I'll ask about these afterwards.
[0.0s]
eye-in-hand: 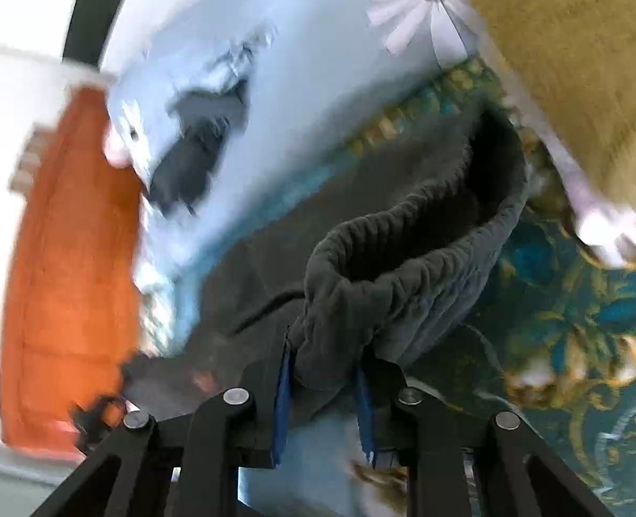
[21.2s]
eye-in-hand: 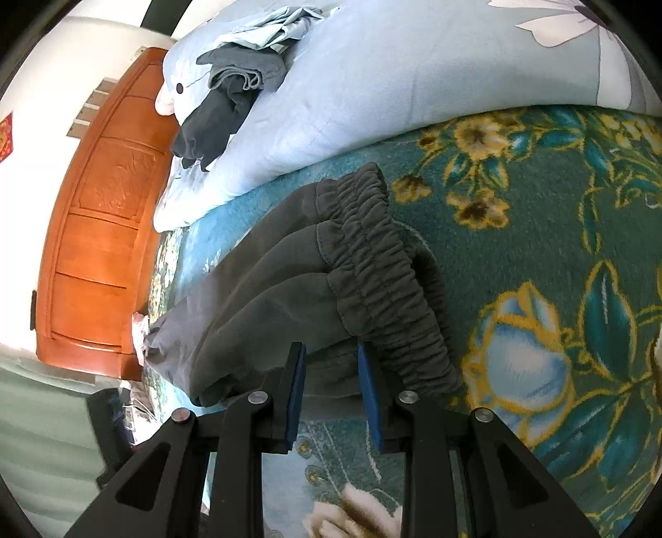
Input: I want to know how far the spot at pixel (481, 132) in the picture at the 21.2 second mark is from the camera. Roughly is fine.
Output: Around 13 cm
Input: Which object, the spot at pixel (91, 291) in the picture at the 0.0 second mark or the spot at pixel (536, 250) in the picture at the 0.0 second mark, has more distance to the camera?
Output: The spot at pixel (91, 291) in the picture at the 0.0 second mark
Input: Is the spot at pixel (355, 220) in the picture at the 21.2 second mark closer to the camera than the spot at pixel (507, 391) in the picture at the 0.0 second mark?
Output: Yes
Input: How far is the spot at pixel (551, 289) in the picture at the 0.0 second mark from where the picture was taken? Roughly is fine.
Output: Around 15 cm
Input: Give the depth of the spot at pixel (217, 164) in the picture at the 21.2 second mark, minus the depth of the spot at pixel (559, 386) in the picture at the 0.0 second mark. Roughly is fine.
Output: 23 cm
